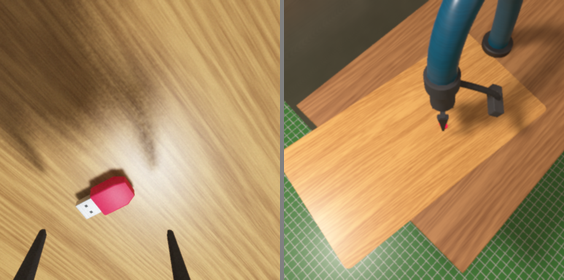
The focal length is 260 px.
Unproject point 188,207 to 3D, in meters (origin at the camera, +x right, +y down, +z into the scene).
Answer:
(0.030, 0.043, 0.170)

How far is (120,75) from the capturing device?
0.131m

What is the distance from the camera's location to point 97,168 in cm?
15.2

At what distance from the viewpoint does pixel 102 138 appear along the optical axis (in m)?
0.144

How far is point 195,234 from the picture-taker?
0.590 ft

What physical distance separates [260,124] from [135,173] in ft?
0.242

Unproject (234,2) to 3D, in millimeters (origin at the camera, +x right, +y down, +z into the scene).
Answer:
(42, -61, 122)

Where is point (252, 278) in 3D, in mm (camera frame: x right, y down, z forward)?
(83, 102, 203)

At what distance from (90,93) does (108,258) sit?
0.390ft

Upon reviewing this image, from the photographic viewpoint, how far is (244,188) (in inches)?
6.57

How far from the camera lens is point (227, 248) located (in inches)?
7.39

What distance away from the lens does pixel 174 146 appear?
150 millimetres

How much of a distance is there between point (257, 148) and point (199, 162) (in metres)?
0.032

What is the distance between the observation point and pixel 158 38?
125 mm

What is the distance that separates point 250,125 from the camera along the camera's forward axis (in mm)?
149
